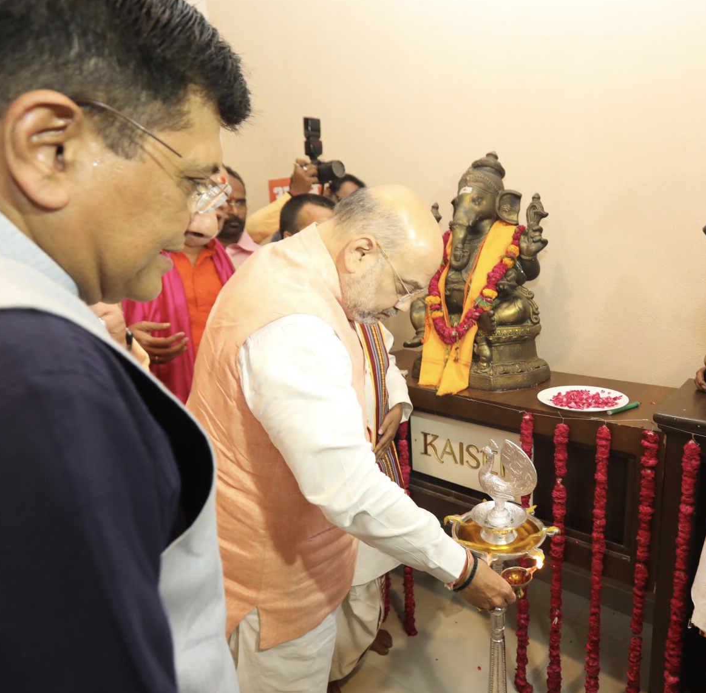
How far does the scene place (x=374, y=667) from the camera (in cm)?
207

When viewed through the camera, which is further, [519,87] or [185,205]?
[519,87]

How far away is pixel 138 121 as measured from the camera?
47cm

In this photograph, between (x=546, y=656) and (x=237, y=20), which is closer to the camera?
(x=546, y=656)

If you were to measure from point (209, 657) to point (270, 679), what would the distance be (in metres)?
0.95

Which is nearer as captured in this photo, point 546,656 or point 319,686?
point 319,686

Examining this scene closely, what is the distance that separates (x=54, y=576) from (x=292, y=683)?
1210 millimetres

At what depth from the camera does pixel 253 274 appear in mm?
1278

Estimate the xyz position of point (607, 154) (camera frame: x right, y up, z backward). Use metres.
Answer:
(0.89, 0.67, -2.03)

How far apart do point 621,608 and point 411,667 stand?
0.87m

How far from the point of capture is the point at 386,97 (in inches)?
105

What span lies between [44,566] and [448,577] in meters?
1.01

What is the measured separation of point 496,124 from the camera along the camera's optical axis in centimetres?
229

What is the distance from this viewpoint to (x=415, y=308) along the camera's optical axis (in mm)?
2132

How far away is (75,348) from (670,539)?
5.18 ft

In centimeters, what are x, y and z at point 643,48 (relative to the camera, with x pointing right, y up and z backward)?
(96, 98, -192)

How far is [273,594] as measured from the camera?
1.27 m

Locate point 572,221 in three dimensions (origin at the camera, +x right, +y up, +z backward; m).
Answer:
(0.82, 0.46, -2.15)

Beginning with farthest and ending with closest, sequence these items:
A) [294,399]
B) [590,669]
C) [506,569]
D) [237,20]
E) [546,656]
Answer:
[237,20], [546,656], [590,669], [506,569], [294,399]

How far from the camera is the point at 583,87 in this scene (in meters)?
2.06

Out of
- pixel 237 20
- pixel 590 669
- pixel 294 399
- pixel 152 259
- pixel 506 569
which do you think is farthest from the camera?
pixel 237 20

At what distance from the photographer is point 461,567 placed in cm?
117

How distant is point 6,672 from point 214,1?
3.96 m
